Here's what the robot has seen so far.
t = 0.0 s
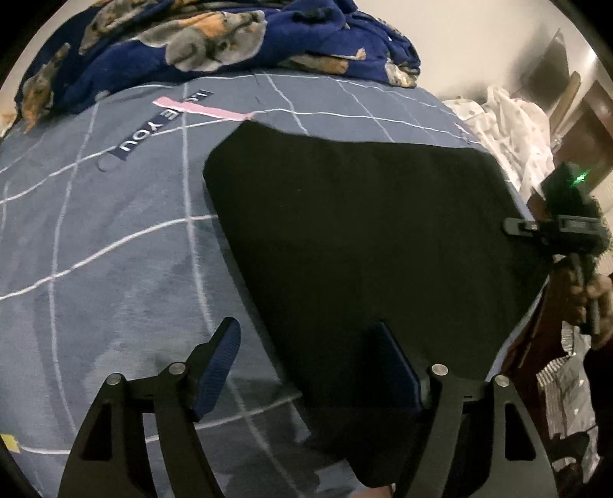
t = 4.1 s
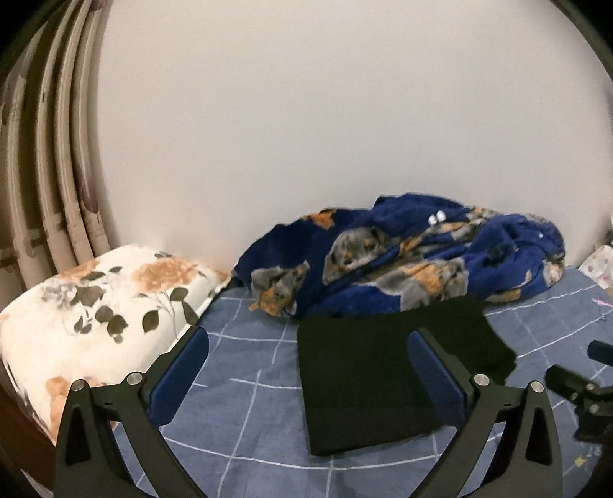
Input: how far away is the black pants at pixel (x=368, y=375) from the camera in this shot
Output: 28.6 centimeters
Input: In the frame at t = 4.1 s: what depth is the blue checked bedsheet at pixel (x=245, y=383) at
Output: 32.5 centimeters
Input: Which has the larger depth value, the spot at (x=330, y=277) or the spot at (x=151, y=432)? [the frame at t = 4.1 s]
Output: The spot at (x=330, y=277)
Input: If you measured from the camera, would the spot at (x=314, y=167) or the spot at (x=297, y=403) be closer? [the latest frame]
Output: The spot at (x=297, y=403)
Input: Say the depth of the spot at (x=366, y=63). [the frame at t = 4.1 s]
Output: 40.4 centimeters
